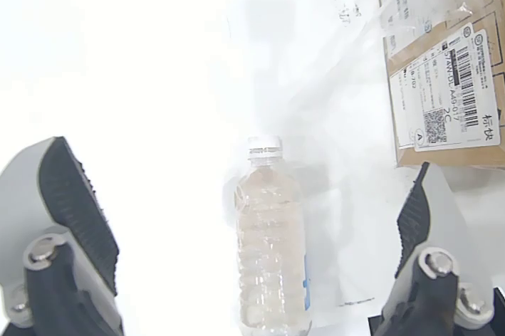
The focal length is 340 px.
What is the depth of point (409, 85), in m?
0.314
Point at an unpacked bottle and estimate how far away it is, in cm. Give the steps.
Location: (271, 255)
Edges: (236, 243), (305, 239)
Size in the image = √((305 - 236)² + (243 - 239)²) = 69 px
Actual size ≈ 5.9 cm
Depth = focal length × actual size / size in the image = 340 × 5.9 / 69 = 29.1 cm
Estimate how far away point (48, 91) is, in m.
0.338
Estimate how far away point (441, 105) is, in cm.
26.7
